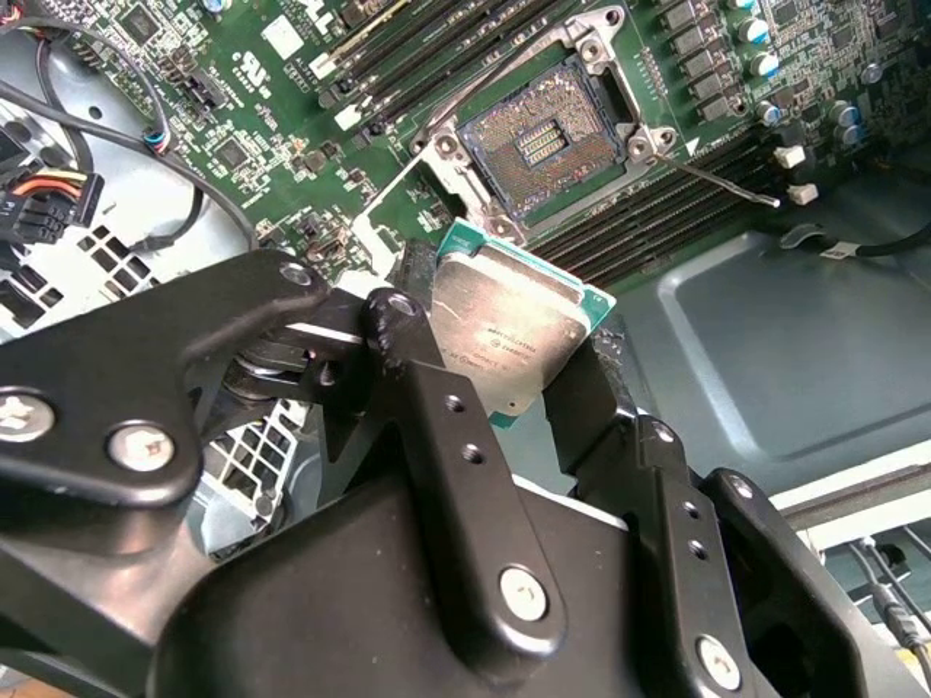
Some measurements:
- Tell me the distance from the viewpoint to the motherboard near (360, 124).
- 24.8 cm.
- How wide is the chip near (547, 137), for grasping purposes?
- 5.9 cm.
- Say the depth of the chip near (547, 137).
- 25.2 cm.
